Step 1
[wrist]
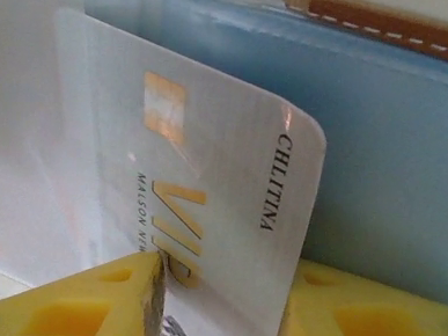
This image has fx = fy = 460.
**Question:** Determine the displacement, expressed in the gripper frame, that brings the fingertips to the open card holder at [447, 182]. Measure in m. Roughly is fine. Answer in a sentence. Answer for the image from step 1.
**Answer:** It's 0.03 m to the right, 0.03 m up and 0.01 m back.

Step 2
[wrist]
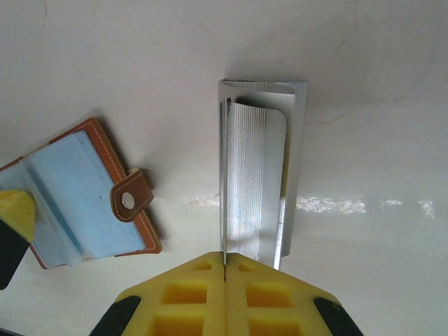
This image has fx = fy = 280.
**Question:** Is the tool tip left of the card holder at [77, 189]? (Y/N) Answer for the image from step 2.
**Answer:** N

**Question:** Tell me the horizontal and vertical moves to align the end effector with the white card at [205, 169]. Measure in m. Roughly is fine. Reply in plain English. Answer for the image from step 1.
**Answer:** Needs 0.00 m to the left and 0.03 m up to point at the white card at [205, 169].

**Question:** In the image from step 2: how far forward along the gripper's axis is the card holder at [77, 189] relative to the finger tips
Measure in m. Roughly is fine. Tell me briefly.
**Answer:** The card holder at [77, 189] is 0.10 m ahead.

